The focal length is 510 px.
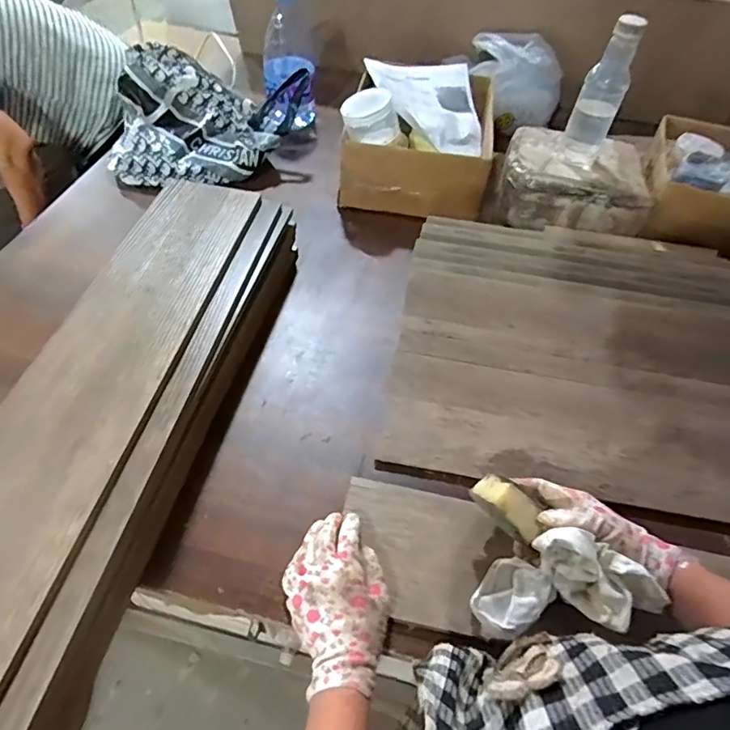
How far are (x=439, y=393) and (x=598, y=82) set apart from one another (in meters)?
0.540

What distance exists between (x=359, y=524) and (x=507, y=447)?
0.646ft

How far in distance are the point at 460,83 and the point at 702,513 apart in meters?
0.828

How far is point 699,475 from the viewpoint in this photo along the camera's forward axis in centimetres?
58.5

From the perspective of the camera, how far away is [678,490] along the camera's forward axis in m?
0.582

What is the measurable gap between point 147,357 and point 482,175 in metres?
0.554

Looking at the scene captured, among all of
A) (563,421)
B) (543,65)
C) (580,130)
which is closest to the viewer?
(563,421)

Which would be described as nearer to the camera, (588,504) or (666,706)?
(666,706)

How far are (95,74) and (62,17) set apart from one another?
0.383ft

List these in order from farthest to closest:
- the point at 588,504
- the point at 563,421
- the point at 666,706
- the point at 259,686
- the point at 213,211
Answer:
1. the point at 259,686
2. the point at 213,211
3. the point at 563,421
4. the point at 588,504
5. the point at 666,706

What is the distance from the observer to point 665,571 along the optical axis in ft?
1.505

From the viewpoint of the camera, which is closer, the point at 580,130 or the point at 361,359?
the point at 361,359

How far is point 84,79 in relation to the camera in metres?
1.192

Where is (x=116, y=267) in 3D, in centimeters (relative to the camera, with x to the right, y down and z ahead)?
(-29.7, -11.7, 61.6)

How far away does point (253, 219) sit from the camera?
28.18 inches

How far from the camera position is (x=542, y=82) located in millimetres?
999

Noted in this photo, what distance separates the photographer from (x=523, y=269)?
2.288 feet

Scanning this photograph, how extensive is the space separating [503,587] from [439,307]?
34.5cm

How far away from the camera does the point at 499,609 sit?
0.493 metres

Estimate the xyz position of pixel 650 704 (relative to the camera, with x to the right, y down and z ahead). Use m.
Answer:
(0.132, 0.157, 0.237)

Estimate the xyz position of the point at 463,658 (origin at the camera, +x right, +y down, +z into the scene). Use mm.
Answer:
(69, 205, 359)

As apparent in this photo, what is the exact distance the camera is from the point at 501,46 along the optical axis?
96.7cm
